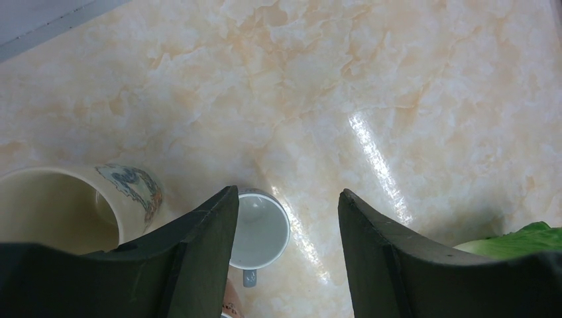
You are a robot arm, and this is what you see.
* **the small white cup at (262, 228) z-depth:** 0.26 metres
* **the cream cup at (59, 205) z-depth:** 0.25 metres
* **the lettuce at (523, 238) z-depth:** 0.31 metres
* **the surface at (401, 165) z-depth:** 0.36 metres
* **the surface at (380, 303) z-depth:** 0.08 metres
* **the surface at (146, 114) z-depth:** 0.31 metres
